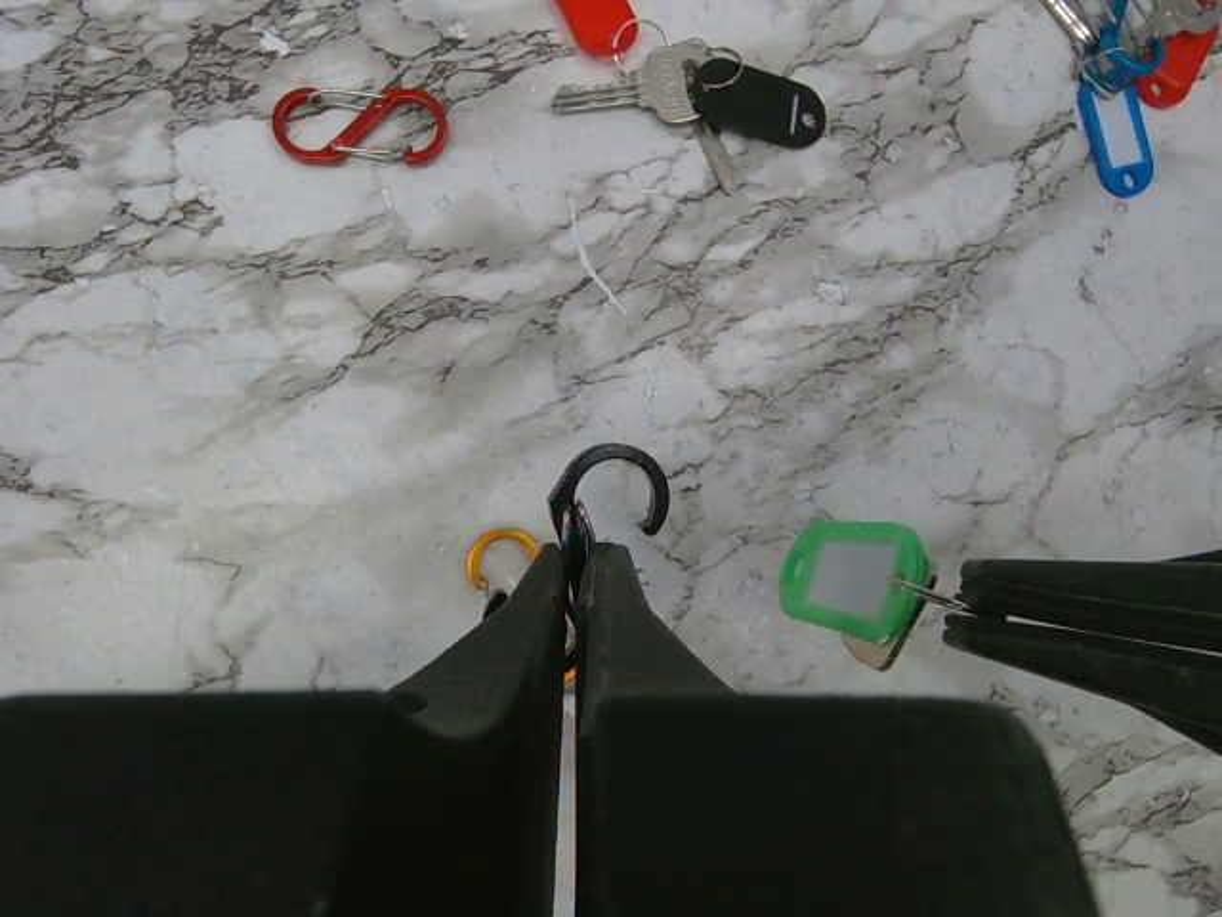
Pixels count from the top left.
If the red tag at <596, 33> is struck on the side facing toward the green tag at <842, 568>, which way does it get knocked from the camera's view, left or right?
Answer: left
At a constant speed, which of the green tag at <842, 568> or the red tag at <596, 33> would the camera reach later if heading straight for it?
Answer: the red tag
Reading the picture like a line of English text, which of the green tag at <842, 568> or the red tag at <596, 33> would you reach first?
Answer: the red tag
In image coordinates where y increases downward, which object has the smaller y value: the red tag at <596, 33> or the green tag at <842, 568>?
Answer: the red tag
